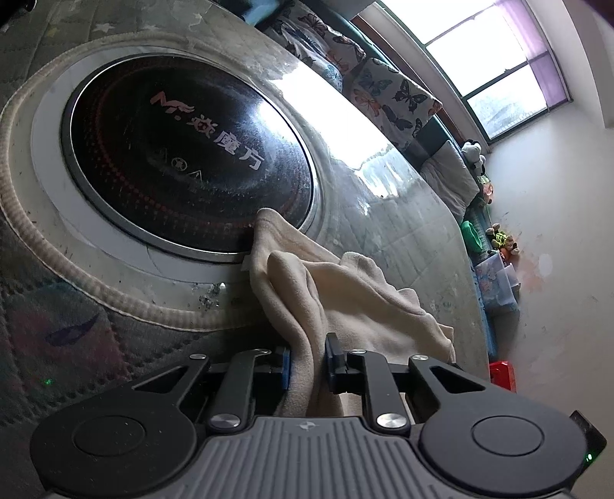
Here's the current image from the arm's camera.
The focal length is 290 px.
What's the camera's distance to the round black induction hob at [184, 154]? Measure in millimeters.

182 mm.

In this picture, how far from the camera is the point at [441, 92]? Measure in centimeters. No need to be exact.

218 cm.

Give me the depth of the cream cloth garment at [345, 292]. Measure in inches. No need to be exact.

7 in.

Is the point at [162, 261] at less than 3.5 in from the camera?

Nope.

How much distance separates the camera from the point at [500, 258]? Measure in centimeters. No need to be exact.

181 cm.

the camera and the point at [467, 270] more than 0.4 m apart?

Yep.

